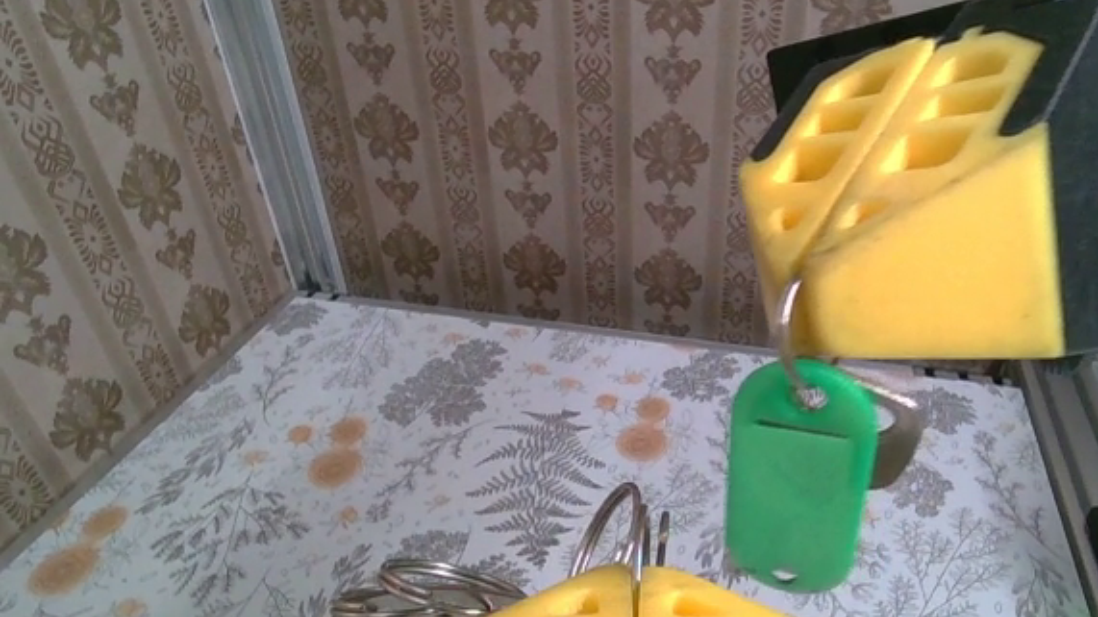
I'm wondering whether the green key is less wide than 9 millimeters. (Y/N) N
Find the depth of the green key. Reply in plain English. Depth: 113 millimeters.
